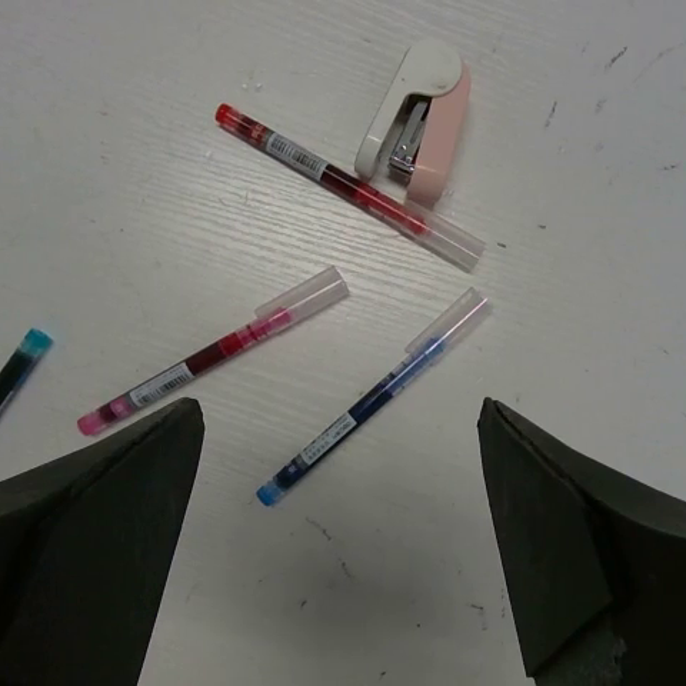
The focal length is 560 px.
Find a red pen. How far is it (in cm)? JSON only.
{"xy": [428, 229], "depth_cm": 26.2}
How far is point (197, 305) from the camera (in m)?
0.267
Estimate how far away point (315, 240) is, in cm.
26.8
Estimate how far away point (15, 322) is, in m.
0.265
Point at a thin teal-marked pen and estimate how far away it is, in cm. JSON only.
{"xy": [37, 342], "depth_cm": 26.2}
